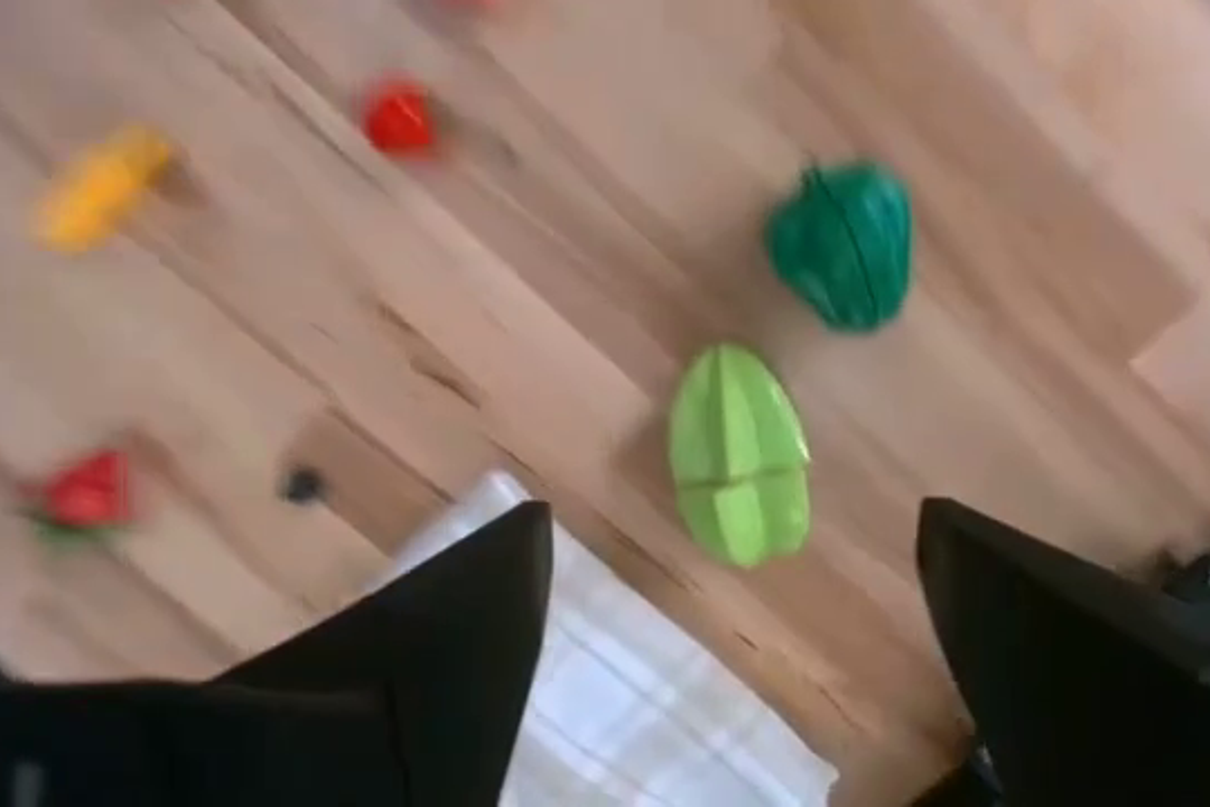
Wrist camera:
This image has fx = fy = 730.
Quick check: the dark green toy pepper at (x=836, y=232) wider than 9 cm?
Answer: no
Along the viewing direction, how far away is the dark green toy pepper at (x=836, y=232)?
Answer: 8.7 in
